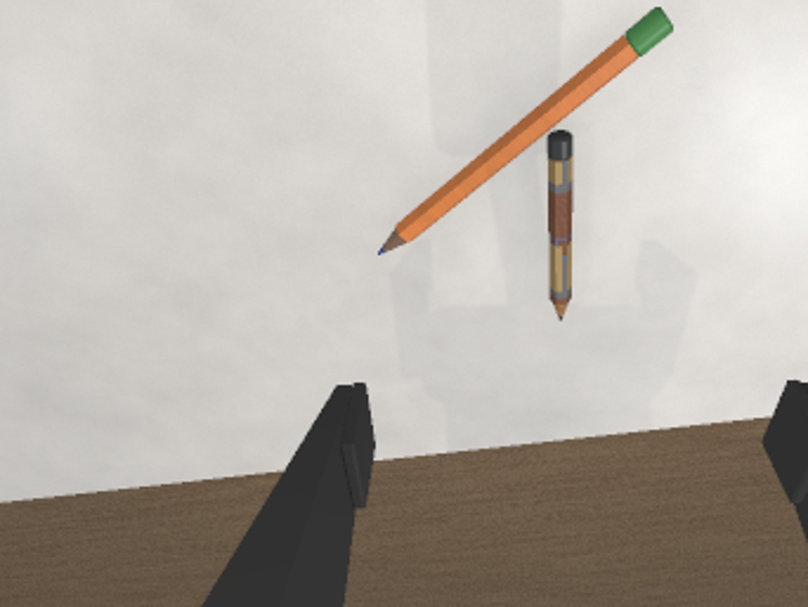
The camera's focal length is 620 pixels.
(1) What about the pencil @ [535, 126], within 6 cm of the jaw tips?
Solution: No
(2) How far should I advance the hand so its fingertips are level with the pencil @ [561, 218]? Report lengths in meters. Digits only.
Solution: 0.138
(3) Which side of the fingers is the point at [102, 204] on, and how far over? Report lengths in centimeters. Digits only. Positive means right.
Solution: -16.8
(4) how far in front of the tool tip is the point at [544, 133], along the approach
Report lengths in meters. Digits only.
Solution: 0.141
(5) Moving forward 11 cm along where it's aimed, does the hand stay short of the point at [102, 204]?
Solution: Yes
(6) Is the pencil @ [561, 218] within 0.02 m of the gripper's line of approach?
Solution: No
